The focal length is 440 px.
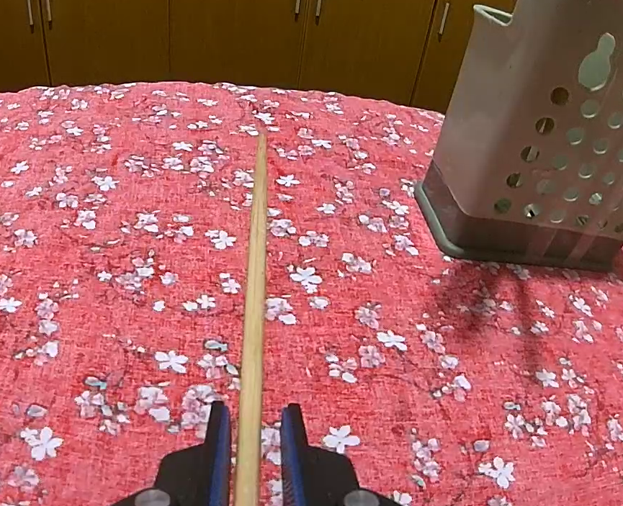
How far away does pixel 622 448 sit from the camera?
5.40 inches

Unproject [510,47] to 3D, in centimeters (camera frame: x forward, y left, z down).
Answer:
(14.4, -7.7, -7.9)

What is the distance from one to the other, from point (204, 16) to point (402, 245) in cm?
116.0

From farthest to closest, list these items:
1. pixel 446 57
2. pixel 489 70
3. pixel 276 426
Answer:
pixel 446 57, pixel 489 70, pixel 276 426

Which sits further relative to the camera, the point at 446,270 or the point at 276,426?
the point at 446,270

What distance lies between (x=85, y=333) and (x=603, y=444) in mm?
204

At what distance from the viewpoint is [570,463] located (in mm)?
130

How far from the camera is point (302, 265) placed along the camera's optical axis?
178mm

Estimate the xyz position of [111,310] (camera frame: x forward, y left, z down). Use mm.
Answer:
(145, 71, 19)

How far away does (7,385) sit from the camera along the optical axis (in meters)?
0.114

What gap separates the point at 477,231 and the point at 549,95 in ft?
0.238

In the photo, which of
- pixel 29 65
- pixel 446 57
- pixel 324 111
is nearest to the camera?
pixel 324 111

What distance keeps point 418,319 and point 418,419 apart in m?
0.043

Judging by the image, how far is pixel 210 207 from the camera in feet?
0.642

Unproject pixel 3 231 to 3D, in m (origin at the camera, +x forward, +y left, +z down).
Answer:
(0.164, 0.137, -0.014)

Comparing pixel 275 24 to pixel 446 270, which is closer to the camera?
pixel 446 270

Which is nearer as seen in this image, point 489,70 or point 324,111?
point 489,70

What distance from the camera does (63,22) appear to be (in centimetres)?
99.9

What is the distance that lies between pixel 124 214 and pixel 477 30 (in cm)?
17.3

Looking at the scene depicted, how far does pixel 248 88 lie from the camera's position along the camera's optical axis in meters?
0.296

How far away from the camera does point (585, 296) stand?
0.665 feet

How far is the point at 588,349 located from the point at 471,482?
0.099 metres

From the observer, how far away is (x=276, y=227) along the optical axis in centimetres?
19.3
